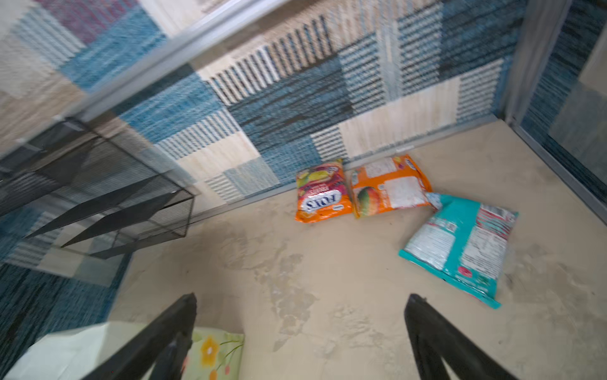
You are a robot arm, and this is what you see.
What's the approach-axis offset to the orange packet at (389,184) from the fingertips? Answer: Approximately 33.2 cm
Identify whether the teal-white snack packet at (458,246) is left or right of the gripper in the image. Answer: Right
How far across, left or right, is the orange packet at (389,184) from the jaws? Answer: Right by 18.7 cm
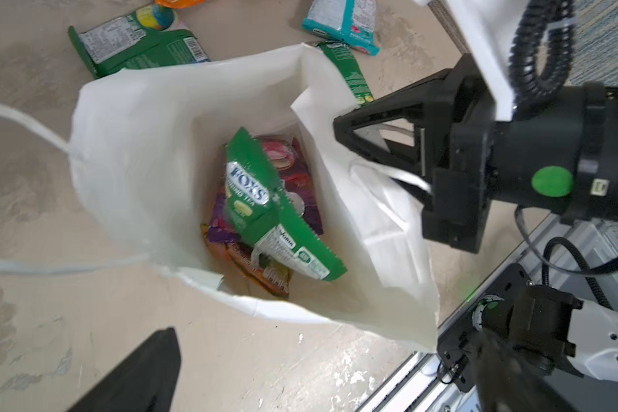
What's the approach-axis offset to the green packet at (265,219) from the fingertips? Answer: Approximately 14.6 cm
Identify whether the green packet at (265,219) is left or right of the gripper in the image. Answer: Left
